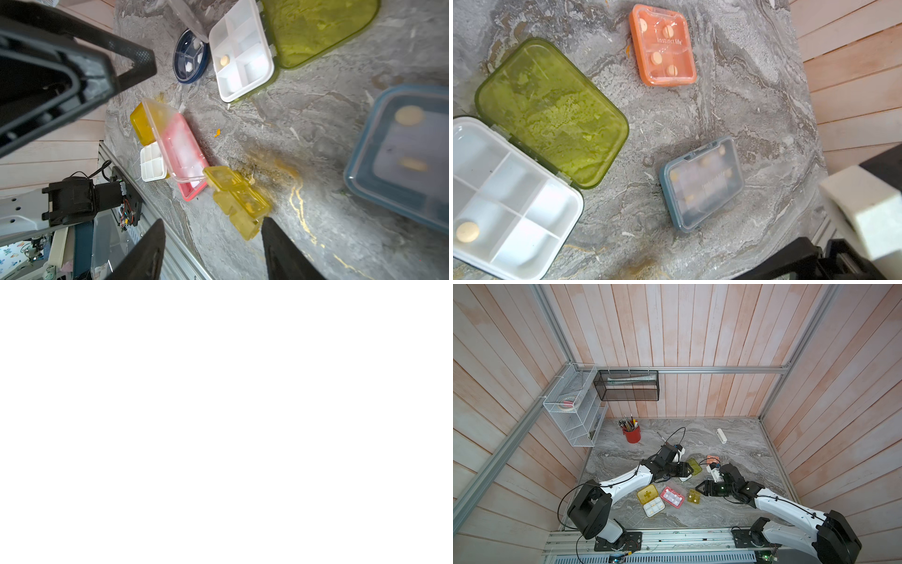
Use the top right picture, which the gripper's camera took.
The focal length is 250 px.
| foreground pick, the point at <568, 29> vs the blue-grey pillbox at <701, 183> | The point at <568, 29> |
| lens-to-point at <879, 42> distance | 51.7 cm |
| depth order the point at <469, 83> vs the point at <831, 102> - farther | The point at <831, 102> |
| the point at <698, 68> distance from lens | 31.1 cm |
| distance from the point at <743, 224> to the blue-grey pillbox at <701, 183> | 11.2 cm |
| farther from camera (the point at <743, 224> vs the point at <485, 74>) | The point at <743, 224> |
